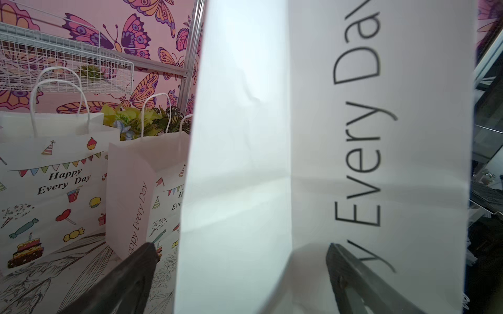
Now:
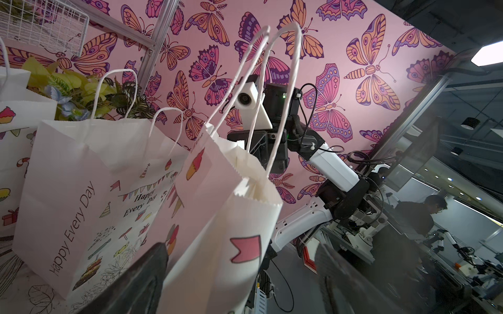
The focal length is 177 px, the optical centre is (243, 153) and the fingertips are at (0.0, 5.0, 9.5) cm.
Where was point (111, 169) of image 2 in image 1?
[155, 169]
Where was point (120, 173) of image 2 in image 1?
[162, 172]
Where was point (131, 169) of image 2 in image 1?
[170, 169]
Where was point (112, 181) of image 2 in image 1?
[156, 178]
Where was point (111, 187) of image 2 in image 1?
[157, 183]
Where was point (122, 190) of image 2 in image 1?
[166, 186]
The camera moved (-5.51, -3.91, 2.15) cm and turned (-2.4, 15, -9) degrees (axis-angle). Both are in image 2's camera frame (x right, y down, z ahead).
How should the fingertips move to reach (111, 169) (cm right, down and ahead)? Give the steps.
Match in image 1: (155, 169)
Lens distortion: small
Without the rotation = (155, 169) rotated by (2.4, -15, 9) degrees = (86, 143)
Parallax in y = 143 - 169 = -26 px
Pixels from centre = 143 - 153 = -10 px
Depth = (focal length * move down - pixels from centre * move ahead) / parallax = (177 * (-3.91) - (-10) * 2.15) / (-26) = (-692.07 - (-21.5)) / (-26) = -670.57 / (-26) = 25.8 cm
Right of the camera = (x - centre x) * depth / focal length = (111 - 243) * 25.8 / 177 = -19.2 cm
Down from the camera = (y - centre y) * depth / focal length = (169 - 153) * 25.8 / 177 = 2.3 cm
Offset = (right, down, depth) - fingertips = (-19.2, 2.3, 25.8) - (0.0, 5.0, 9.5) = (-19.2, -2.7, 16.3) cm
Between the fingers? no
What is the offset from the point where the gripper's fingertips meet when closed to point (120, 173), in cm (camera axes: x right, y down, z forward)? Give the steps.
Match in image 1: (162, 172)
Lens distortion: small
Without the rotation = (162, 172) rotated by (2.4, -15, 9) degrees = (95, 148)
Parallax in x = 95 - 120 = -25 px
Pixels from centre = 95 - 243 = -148 px
Depth = (focal length * move right - pixels from centre * move ahead) / parallax = (177 * (-5.51) - (-148) * 2.15) / (-25) = (-975.27 - (-318.2)) / (-25) = -657.07 / (-25) = 26.3 cm
Right of the camera ≈ -18.3 cm
Down from the camera ≈ 2.8 cm
Offset = (right, down, depth) - fingertips = (-18.3, 2.8, 26.3) - (0.0, 5.0, 9.5) = (-18.3, -2.2, 16.8) cm
Between the fingers? no
